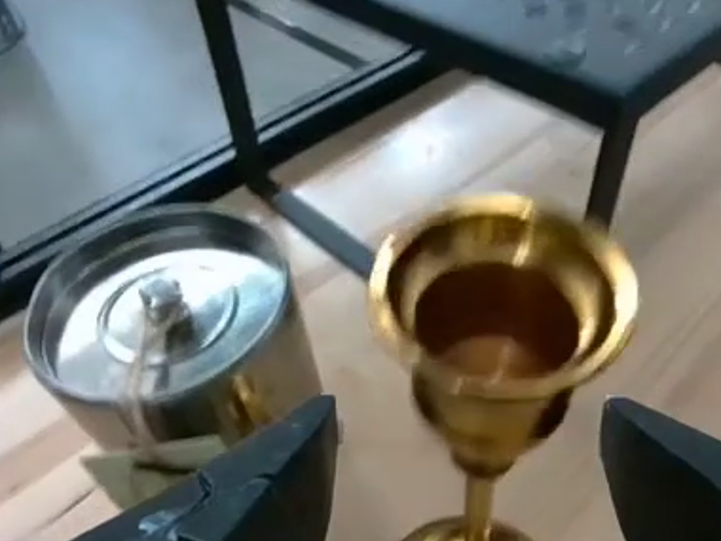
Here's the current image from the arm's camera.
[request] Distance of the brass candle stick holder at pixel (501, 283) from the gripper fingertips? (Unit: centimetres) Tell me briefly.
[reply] Straight-line range from the fingertips to the brass candle stick holder at pixel (501, 283): 3.8 centimetres.
